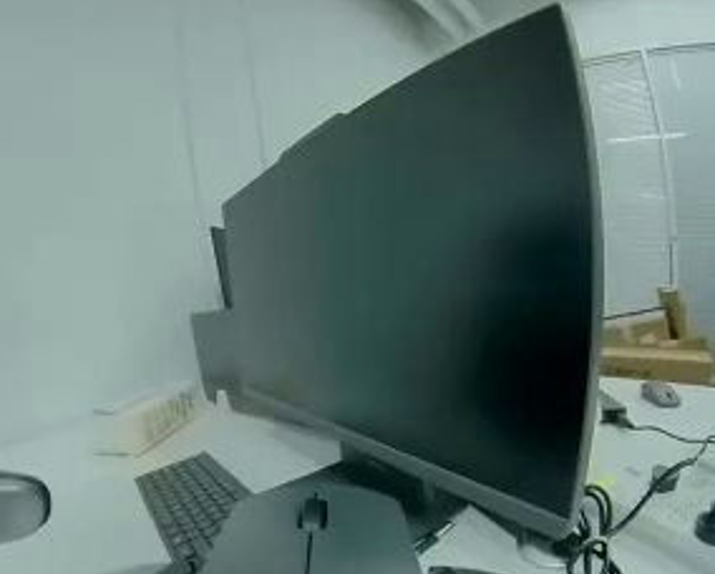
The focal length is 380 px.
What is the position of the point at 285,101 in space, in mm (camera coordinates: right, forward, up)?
(-296, 1655, 822)

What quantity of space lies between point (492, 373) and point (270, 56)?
180.3 centimetres

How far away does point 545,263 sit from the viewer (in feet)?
0.71

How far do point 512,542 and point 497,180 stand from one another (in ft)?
1.16

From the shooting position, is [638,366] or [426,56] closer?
[638,366]

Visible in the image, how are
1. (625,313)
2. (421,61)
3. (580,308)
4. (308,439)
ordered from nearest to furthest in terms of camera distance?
1. (580,308)
2. (308,439)
3. (625,313)
4. (421,61)

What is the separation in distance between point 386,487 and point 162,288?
3.261ft

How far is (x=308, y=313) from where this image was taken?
1.393 feet

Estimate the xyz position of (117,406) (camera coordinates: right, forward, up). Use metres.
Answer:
(-0.517, 0.690, -0.236)

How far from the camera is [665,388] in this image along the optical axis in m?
0.70

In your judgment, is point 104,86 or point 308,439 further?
point 104,86

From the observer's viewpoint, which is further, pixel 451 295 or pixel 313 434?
pixel 313 434

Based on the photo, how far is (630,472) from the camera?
38.4cm

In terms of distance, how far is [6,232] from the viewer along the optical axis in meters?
0.79

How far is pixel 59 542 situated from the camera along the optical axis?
333 millimetres

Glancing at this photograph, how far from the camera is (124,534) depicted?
0.36 metres

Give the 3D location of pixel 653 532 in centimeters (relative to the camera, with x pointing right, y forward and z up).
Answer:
(31.7, 29.0, -22.9)

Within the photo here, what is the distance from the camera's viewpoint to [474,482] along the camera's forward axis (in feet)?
0.82

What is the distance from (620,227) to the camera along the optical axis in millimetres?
2241

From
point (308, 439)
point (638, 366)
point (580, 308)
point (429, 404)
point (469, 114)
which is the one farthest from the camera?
point (638, 366)

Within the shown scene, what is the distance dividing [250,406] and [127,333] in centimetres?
51.6

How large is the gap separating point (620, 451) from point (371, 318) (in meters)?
0.47

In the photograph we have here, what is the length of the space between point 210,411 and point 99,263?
56.3 cm
